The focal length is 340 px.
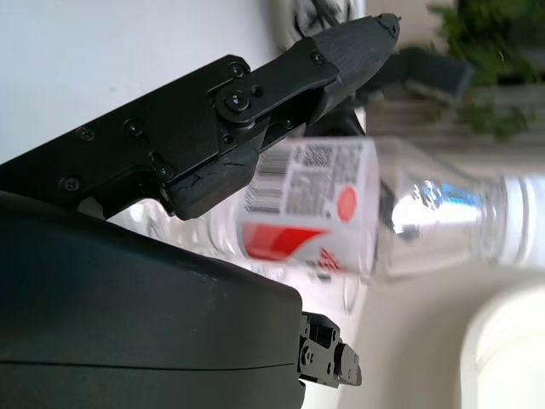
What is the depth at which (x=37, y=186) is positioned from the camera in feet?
0.21

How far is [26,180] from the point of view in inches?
2.47

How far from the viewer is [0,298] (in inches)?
1.70

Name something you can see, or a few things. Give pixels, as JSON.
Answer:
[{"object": "bottle", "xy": [341, 213]}]
